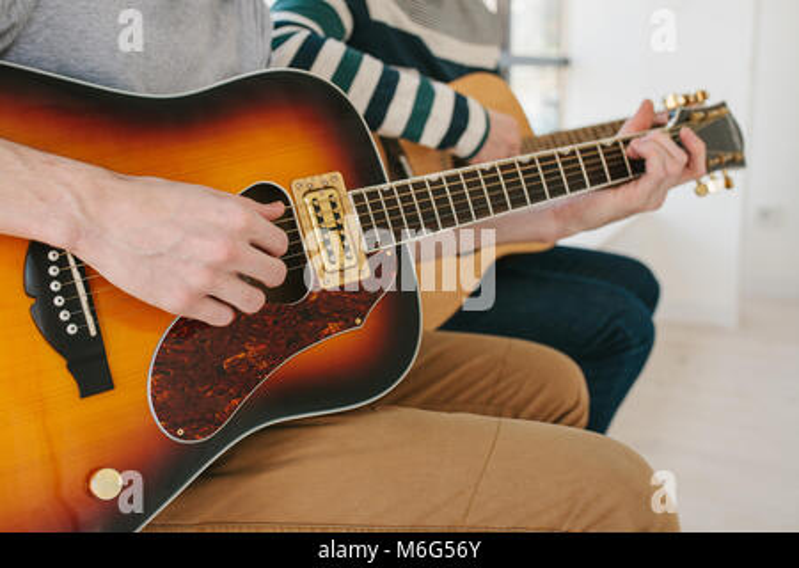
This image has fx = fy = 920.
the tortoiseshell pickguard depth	0.758m.
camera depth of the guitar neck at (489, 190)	0.876m.
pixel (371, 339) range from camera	0.813m.
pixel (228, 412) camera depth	0.752m.
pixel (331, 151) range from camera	0.807m.
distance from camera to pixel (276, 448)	0.766m.
